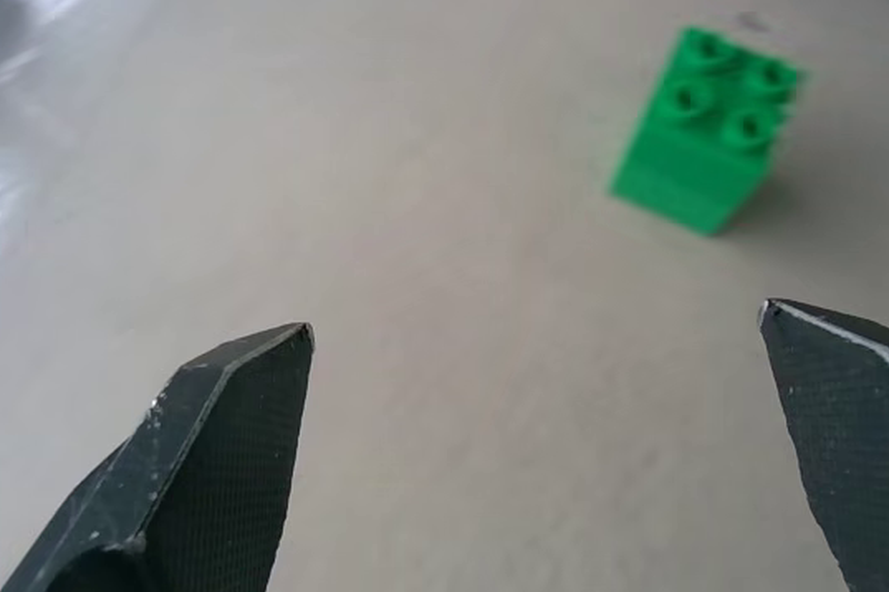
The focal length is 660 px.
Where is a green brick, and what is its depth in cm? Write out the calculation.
Location: (697, 161)
Opposite edges: (672, 216), (749, 50)
Size in the image = √((749 - 672)² + (216 - 50)²) = 183 px
Physical size ≈ 4.3 cm
Distance from the camera = focal length · physical size / size in the image = 660 · 4.3 / 183 = 15.5 cm
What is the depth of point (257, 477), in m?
0.078
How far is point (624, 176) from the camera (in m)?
0.171
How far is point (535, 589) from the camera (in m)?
0.151
